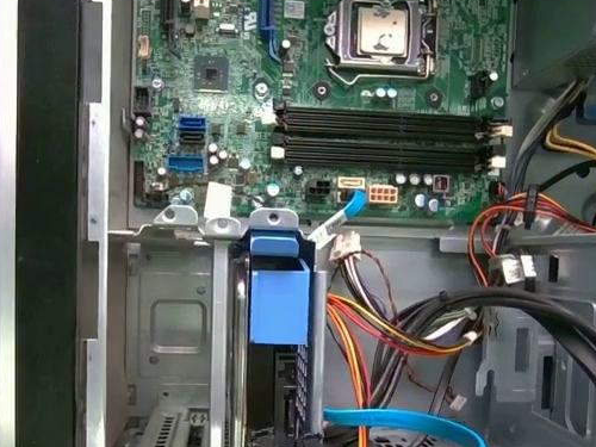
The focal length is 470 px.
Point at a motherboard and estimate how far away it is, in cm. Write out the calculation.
Pixel: (296, 94)
Endpoints: (134, 102), (504, 102)
Size in pixels = 504 − 134 = 370 px
True size ≈ 24.7 cm
Depth = focal length × true size ÷ size in pixels = 470 × 24.7 ÷ 370 = 31.4 cm
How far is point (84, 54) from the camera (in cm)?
15.1
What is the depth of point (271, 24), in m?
0.300
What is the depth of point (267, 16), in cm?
30.0
